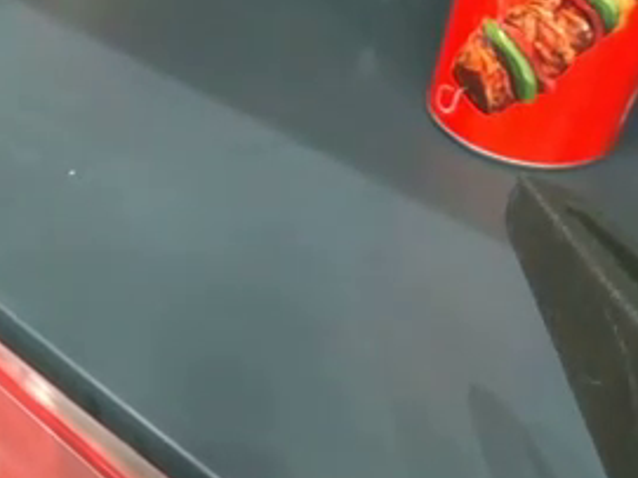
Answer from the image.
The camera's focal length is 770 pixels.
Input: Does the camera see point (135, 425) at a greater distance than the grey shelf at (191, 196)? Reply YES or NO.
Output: NO
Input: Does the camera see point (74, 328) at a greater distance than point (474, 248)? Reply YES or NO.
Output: NO
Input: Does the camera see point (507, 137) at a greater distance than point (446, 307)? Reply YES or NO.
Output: YES
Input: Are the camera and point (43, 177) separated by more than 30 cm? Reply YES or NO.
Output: NO
